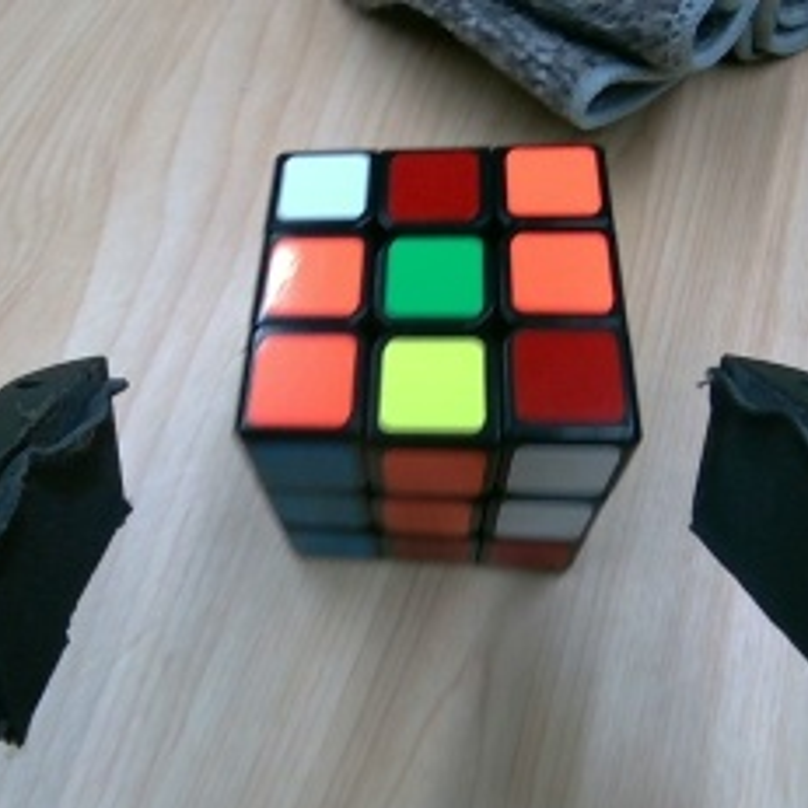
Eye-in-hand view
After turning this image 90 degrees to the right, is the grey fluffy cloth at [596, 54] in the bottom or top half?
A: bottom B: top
A
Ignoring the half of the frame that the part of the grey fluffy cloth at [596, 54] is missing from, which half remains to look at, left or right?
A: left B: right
B
